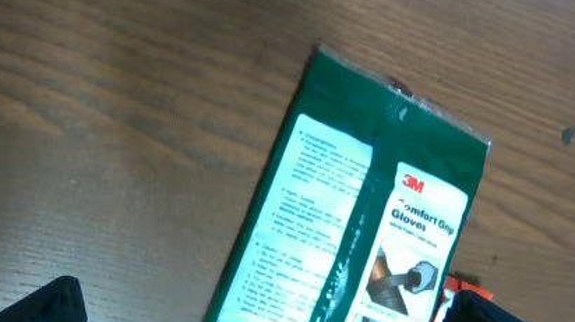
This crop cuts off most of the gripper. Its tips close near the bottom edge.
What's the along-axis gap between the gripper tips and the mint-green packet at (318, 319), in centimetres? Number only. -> 11.8
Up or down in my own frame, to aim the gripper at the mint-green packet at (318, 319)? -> down
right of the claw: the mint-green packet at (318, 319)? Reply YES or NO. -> YES
